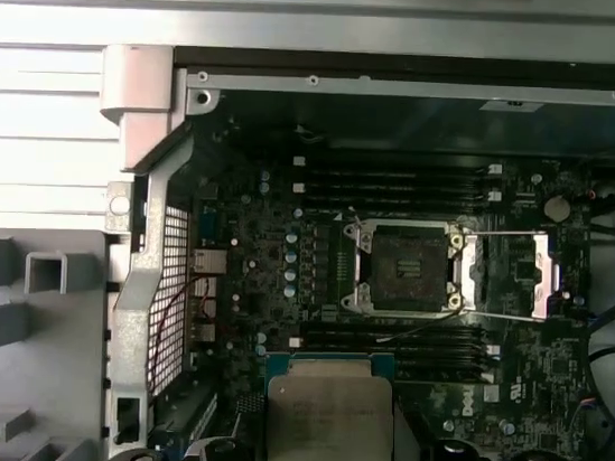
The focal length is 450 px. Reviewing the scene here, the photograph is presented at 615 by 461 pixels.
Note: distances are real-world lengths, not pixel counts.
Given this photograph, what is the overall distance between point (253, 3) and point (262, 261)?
8.62 inches

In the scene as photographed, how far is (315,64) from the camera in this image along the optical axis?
19.9cm

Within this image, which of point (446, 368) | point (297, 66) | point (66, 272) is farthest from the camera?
point (446, 368)

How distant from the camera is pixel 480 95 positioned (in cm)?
20.0

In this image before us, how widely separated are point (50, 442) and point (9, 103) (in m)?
0.281

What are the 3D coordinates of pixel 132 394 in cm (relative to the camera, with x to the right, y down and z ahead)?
(-7.7, 7.2, 19.2)

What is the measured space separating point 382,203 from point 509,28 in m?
0.192

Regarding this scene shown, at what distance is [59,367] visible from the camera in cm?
35.3

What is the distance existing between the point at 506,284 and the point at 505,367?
6.5 centimetres

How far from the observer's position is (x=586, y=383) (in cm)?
34.3

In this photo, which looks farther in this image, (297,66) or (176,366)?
(176,366)

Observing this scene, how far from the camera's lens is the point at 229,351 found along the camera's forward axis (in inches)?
13.33

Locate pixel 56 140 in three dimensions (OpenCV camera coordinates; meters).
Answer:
(-0.211, -0.076, 0.369)

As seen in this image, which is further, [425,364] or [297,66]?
[425,364]

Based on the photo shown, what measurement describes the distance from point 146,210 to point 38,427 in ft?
0.847

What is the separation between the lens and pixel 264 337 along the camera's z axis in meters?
0.333

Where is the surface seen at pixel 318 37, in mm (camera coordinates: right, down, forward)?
(9, -163, 377)

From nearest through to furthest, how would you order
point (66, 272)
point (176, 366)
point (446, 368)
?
point (176, 366) → point (66, 272) → point (446, 368)

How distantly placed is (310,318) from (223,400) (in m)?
0.092

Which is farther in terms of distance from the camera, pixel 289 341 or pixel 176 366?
pixel 289 341

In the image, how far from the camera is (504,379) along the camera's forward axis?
0.343m

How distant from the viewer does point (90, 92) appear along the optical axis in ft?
1.221

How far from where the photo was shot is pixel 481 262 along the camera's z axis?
0.343 metres
